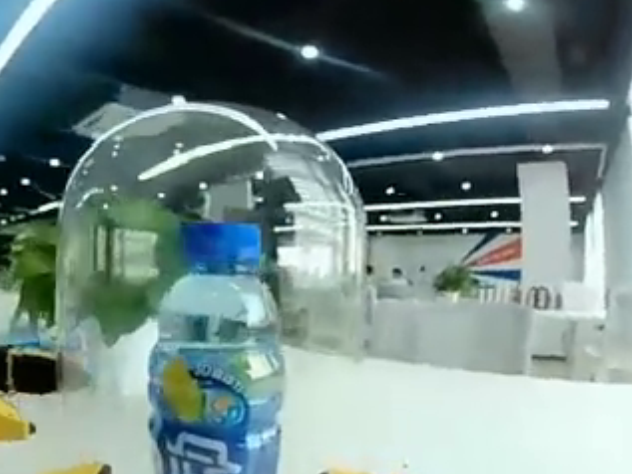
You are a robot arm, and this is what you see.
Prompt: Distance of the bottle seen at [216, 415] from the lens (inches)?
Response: 6.8 inches

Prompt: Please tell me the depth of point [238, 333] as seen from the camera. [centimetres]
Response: 18.6 centimetres

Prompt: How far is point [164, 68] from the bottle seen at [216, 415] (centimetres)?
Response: 372.0 centimetres

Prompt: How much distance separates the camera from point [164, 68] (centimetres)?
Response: 331.8 centimetres

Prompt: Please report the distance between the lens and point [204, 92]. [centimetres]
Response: 374.5 centimetres

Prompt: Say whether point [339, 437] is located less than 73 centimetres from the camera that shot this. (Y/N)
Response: Y

